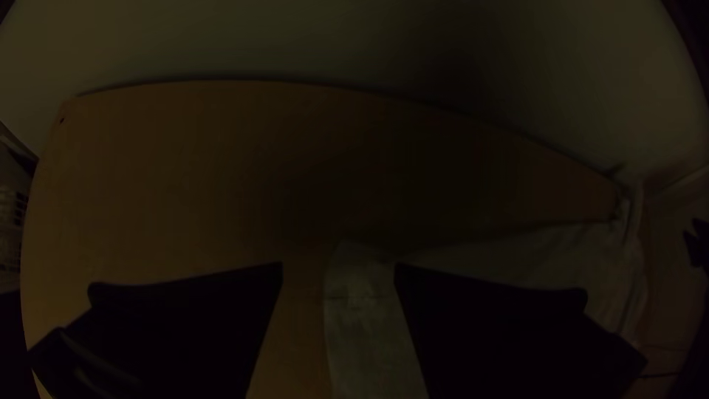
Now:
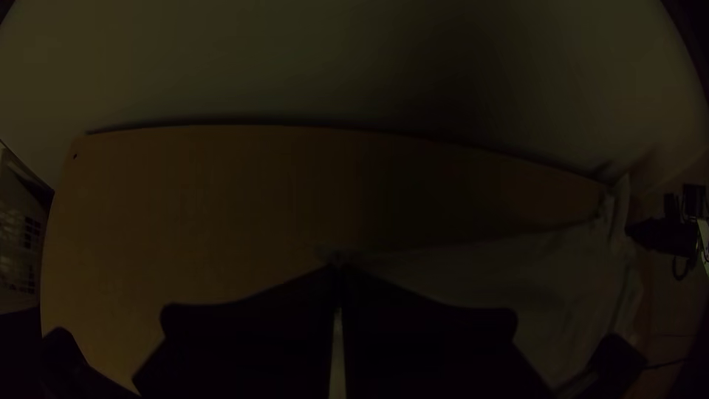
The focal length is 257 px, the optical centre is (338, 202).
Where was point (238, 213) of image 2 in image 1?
[242, 182]
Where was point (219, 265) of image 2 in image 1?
[215, 247]
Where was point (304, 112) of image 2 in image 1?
[324, 71]
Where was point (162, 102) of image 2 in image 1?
[159, 55]
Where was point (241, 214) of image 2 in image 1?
[245, 183]
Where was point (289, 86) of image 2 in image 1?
[310, 38]
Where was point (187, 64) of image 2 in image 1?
[192, 8]
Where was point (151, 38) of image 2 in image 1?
out of view
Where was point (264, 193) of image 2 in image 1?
[275, 159]
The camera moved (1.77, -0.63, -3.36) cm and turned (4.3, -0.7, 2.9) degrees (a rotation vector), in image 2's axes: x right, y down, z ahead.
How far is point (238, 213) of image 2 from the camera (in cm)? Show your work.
Match in image 1: (242, 182)
Lens distortion: small
Corrected for the turn = (242, 182) rotated by (-4.3, 0.7, -2.9) degrees = (245, 206)
Disparity in x = 245 - 238 = 7 px, too small to triangulate
Depth by eye ≈ 17.5 cm
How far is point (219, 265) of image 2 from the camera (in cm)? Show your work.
Match in image 1: (215, 247)
Lens distortion: too large to triangulate
Depth by eye ≈ 16.0 cm
